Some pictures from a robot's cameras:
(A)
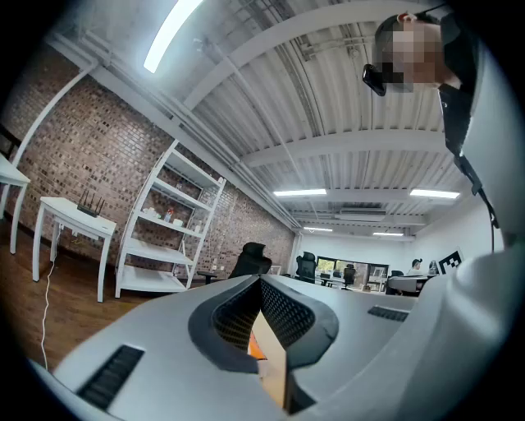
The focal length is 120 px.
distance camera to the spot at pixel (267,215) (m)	4.43
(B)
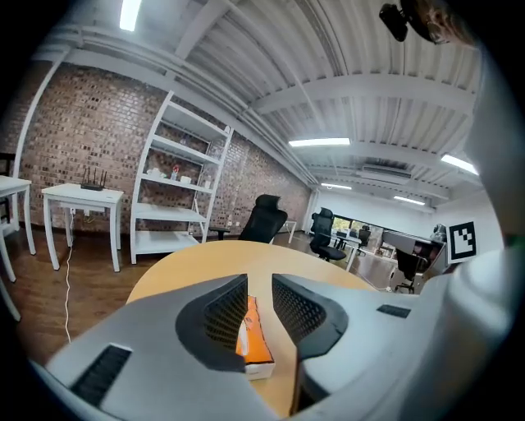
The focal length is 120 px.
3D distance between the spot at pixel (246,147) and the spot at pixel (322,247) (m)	2.62
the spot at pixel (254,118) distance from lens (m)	2.10
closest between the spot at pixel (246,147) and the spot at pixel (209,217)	spot at pixel (209,217)
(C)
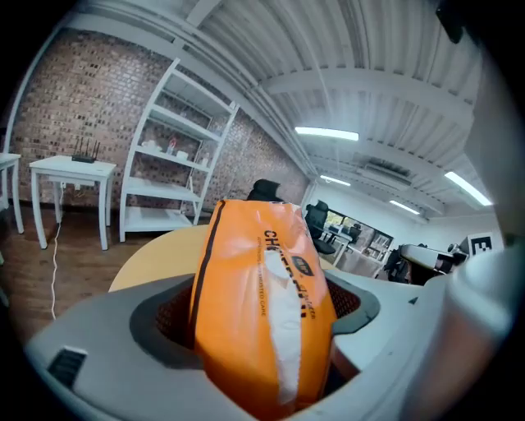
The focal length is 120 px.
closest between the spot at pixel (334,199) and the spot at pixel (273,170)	spot at pixel (273,170)
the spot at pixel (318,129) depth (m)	1.86
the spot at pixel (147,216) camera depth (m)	1.37
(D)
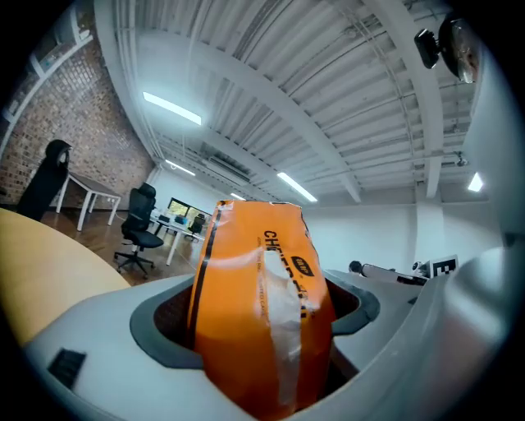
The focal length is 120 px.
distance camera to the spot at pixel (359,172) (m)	2.16
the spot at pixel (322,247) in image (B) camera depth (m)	1.95
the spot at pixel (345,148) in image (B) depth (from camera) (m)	2.48
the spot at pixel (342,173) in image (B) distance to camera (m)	3.98
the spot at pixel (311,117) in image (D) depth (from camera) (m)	1.55
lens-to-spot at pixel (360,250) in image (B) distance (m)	4.45
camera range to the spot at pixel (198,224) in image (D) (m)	5.24
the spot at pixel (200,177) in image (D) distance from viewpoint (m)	4.87
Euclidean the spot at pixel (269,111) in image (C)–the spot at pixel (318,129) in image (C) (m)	1.04
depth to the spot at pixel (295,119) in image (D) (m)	1.46
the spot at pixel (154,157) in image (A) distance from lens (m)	1.58
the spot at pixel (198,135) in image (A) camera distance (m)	1.88
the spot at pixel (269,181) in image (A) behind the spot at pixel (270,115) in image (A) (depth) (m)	1.96
